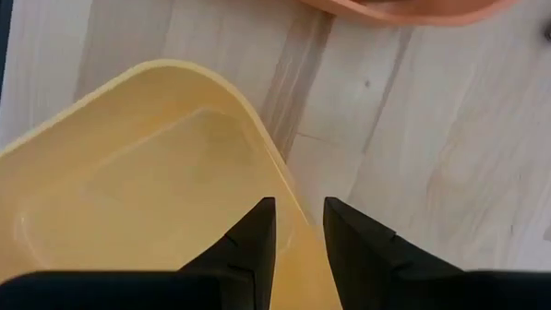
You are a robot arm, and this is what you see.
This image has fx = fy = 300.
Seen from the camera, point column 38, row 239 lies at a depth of 18.8 cm.
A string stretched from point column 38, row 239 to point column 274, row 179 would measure 15.5 cm.
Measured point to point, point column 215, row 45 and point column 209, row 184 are 8.4 cm apart.
